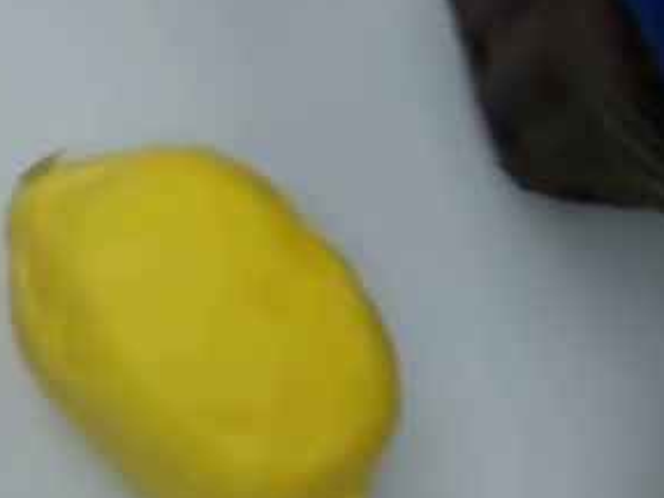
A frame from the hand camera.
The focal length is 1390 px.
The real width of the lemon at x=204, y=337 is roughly 6 cm.
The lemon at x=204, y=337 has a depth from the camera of 25 cm.
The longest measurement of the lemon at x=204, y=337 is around 9 cm.
